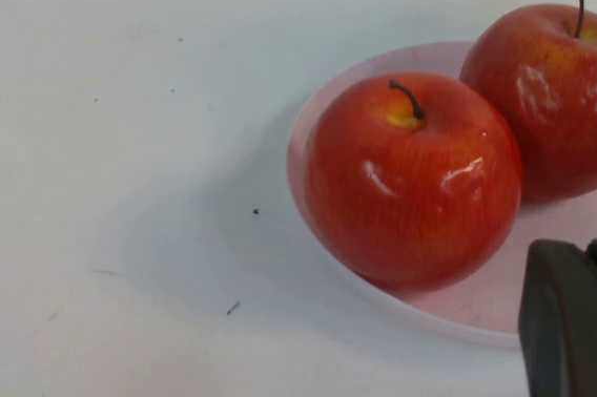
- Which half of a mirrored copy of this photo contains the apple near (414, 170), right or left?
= left
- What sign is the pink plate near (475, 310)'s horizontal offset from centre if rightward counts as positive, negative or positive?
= positive
